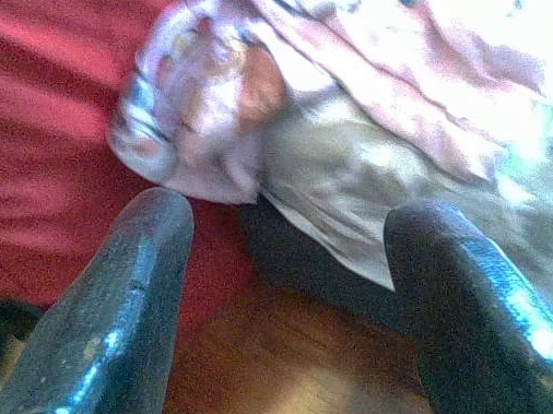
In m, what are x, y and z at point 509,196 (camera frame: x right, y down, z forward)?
(0.230, -0.011, 0.449)

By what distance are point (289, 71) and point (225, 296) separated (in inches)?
19.30

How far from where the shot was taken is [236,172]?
22.38 inches

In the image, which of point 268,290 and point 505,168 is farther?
point 268,290

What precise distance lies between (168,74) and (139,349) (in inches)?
21.68

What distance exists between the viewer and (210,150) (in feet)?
1.71

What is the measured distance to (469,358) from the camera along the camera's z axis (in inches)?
2.71

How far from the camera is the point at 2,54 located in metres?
0.40

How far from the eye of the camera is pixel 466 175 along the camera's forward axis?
44.9cm

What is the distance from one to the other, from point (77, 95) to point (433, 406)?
516 millimetres

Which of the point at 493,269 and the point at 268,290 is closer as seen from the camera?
the point at 493,269

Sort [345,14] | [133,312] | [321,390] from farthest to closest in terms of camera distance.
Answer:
[321,390]
[345,14]
[133,312]

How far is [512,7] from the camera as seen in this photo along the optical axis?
0.56m

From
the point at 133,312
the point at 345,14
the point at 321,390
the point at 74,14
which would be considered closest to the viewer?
the point at 133,312

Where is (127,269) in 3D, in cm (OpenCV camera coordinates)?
(-2.3, 0.9, 6.6)

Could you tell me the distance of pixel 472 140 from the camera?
44.8 cm

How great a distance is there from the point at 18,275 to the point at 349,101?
0.47 meters

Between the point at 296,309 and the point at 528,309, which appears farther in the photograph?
the point at 296,309

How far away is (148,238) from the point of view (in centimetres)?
7.4

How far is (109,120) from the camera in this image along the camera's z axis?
55.0cm

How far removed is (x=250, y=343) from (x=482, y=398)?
0.79 m

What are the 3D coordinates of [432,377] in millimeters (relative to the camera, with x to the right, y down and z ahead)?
(28, 30, 82)

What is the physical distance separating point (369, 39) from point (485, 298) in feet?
1.68
